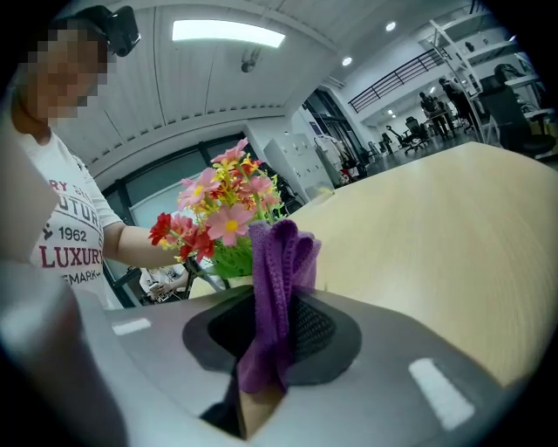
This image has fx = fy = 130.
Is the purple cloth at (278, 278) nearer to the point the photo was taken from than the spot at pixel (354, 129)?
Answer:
Yes
